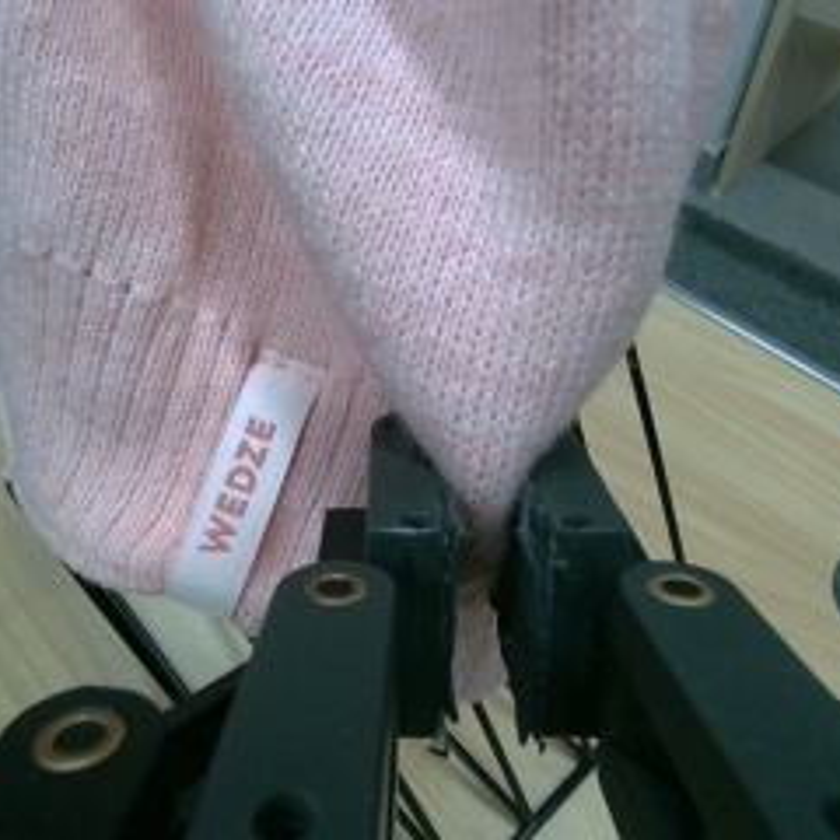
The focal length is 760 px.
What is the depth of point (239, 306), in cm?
12.0
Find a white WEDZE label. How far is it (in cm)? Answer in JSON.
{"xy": [264, 425], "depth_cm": 12.3}
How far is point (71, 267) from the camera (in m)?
0.110
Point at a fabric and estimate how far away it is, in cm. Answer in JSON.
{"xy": [176, 183], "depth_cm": 10.9}
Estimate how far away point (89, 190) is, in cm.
10.5
